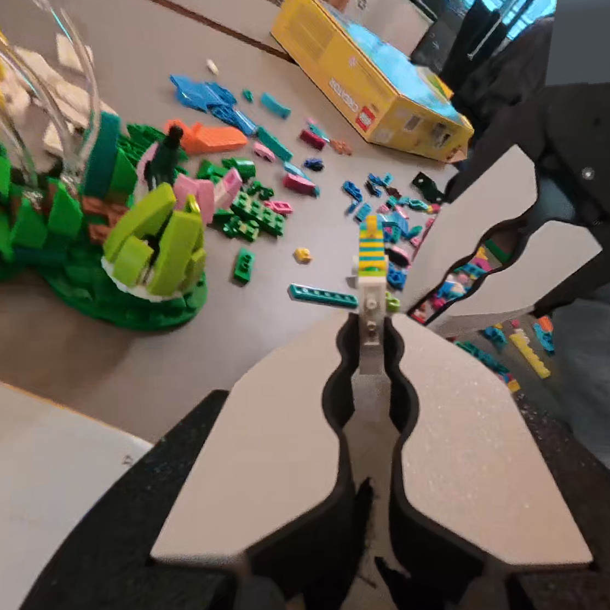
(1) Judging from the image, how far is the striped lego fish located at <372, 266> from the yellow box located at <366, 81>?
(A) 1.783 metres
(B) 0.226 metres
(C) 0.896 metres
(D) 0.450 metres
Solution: D
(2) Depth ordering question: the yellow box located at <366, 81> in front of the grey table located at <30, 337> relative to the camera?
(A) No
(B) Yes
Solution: A
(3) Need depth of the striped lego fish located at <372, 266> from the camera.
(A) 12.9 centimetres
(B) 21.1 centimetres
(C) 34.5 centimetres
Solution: A
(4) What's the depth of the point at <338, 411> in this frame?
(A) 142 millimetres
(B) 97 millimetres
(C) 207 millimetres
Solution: B
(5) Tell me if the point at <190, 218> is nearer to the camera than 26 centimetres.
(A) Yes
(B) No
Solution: A
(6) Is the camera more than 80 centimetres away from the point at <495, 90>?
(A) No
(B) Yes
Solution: B
